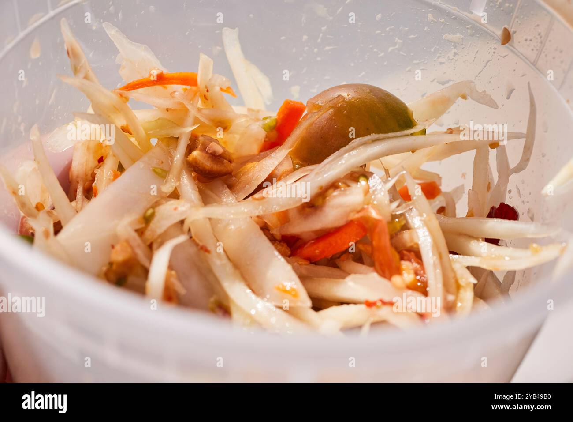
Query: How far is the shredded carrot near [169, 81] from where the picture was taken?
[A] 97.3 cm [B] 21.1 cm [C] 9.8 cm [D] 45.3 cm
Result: B
